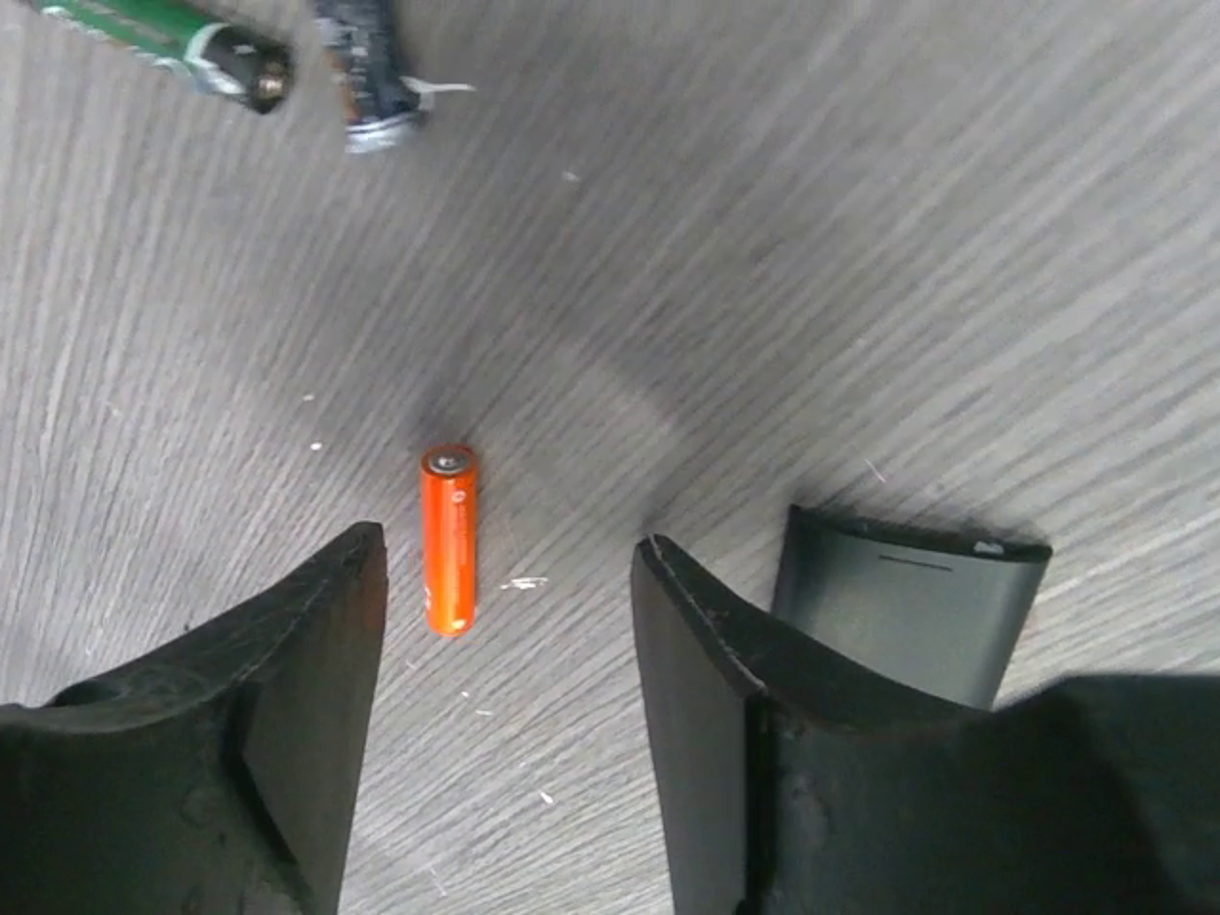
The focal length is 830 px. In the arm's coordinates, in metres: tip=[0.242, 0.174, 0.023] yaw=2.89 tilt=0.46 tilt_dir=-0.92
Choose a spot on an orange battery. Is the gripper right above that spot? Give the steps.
Orange battery: at (450, 458)
Going straight down, the gripper lands at: (533, 513)
Offset right in the image ≈ -0.015 m
Offset up in the image ≈ 0.012 m
Image right, in the arm's axes = (cos(yaw), sin(yaw)) = (cos(2.89), sin(2.89)) = (-0.969, 0.249)
Image up, in the arm's axes = (-sin(yaw), cos(yaw)) = (-0.249, -0.969)
Move = offset right · image right + offset up · image up = -0.015 · (-0.969, 0.249) + 0.012 · (-0.249, -0.969) = (0.012, -0.015) m
Goal = tip + move = (0.242, 0.174) + (0.012, -0.015) = (0.254, 0.159) m
Length of the move = √(0.012² + (-0.015)²) = 0.019 m
Lined up (within 0.02 m)? 0.019 < 0.02, so yes
